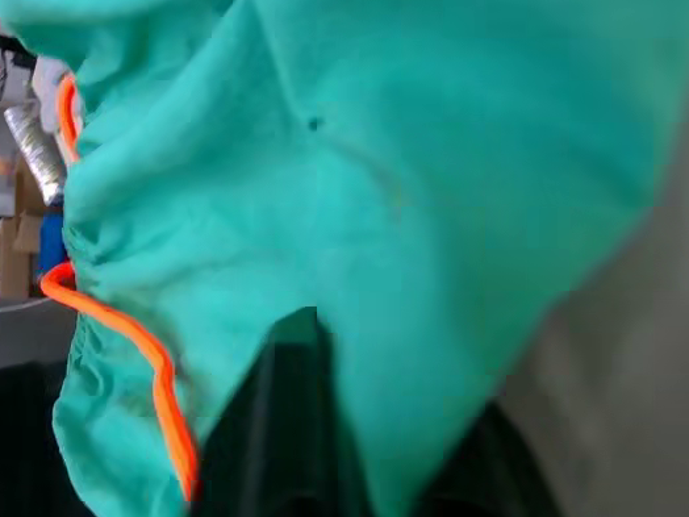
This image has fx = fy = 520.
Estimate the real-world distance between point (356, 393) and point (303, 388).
Approximately 8 mm

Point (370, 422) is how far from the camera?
Approximately 67 mm

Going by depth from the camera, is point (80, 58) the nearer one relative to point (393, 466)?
No

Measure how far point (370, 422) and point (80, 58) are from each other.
Approximately 122 mm

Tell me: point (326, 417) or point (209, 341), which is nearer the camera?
Point (326, 417)

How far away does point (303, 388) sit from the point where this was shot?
Approximately 66 mm

